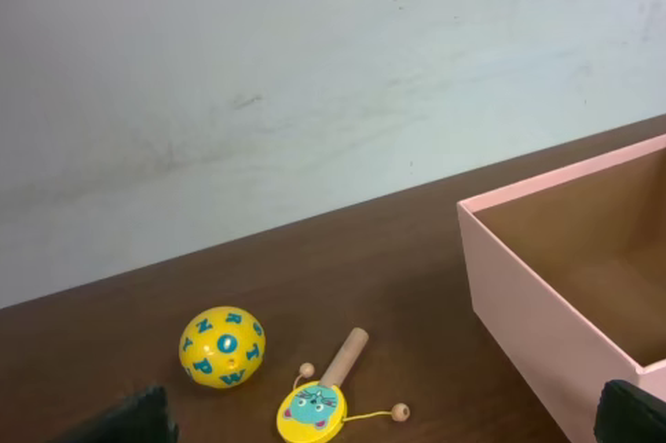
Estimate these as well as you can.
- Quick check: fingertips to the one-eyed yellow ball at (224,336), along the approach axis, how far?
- Around 19.8 centimetres
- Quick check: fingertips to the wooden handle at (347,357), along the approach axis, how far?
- Around 20.3 centimetres
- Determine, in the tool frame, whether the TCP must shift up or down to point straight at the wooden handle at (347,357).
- Down
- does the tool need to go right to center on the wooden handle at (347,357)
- Nope
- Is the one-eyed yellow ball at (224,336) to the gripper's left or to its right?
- Left
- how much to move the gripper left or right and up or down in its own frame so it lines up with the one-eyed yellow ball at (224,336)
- 12.2 centimetres left / 13.2 centimetres down
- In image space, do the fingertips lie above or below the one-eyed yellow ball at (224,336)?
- Below
